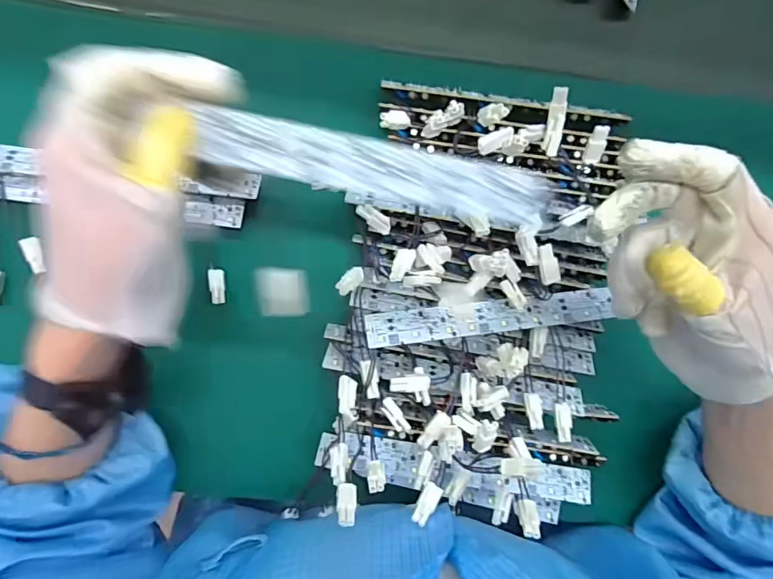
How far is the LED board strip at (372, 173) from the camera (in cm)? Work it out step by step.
Edge pixels: (197, 132), (546, 206)
Actual size ≈ 16.8 cm
Apparent size = √((546 - 197)² + (206 - 132)²) = 357 px
Focal length ≈ 440 px
Distance = focal length · actual size / apparent size = 440 · 16.8 / 357 = 20.7 cm
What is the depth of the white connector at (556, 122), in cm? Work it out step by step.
Edge pixels: (562, 86), (548, 157)
Actual size ≈ 4.7 cm
Apparent size = √((562 - 548)² + (157 - 86)²) = 72 px
Distance = focal length · actual size / apparent size = 440 · 4.7 / 72 = 28.7 cm
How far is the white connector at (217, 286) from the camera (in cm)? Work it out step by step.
Edge pixels: (215, 268), (217, 304)
Actual size ≈ 2.7 cm
Apparent size = √((217 - 215)² + (304 - 268)²) = 36 px
Distance = focal length · actual size / apparent size = 440 · 2.7 / 36 = 33.0 cm
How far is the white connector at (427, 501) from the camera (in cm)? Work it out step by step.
Edge pixels: (436, 484), (417, 524)
Actual size ≈ 2.6 cm
Apparent size = √((436 - 417)² + (524 - 484)²) = 44 px
Distance = focal length · actual size / apparent size = 440 · 2.6 / 44 = 26.0 cm
